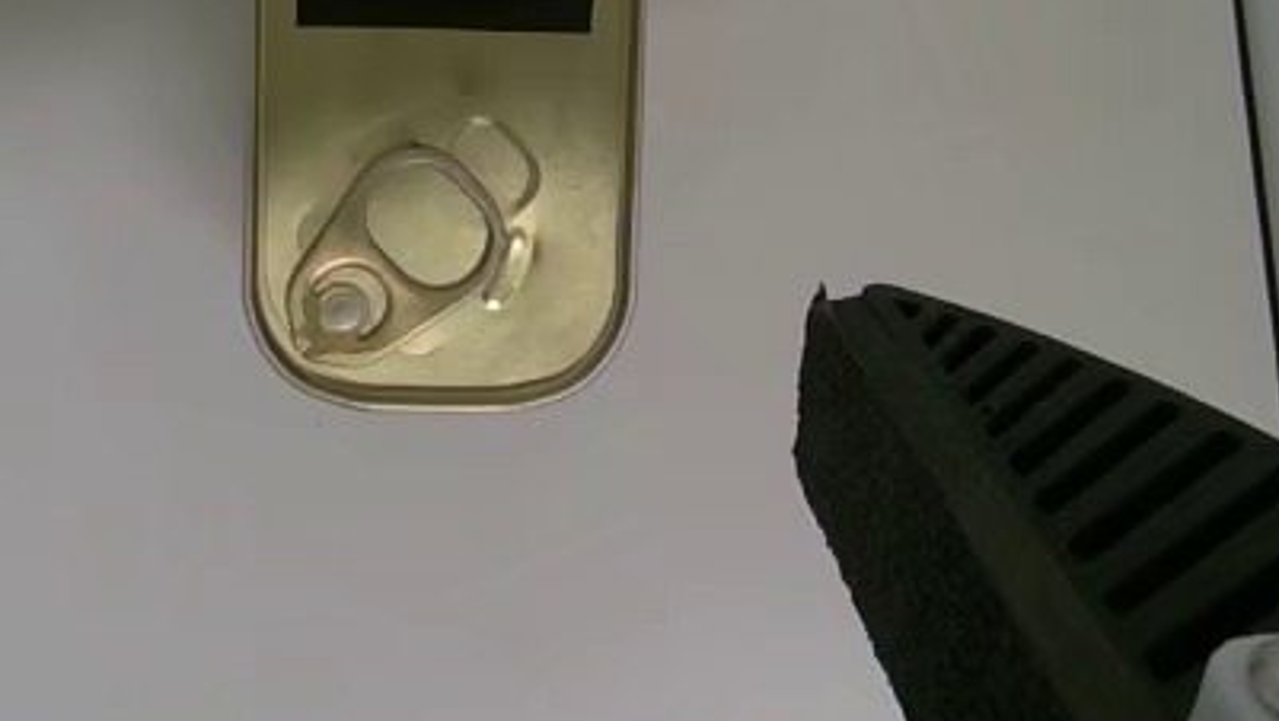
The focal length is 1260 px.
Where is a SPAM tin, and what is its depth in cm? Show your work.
Position in the image: (448, 90)
Endpoints: (255, 46), (635, 56)
Size in the image = sqrt((635 - 255)^2 + (56 - 46)^2) = 380 px
Actual size: about 5.5 cm
Depth = focal length * actual size / size in the image = 1260 * 5.5 / 380 = 18.2 cm
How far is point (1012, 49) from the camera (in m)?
0.24
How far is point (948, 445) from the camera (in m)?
0.09
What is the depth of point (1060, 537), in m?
0.08
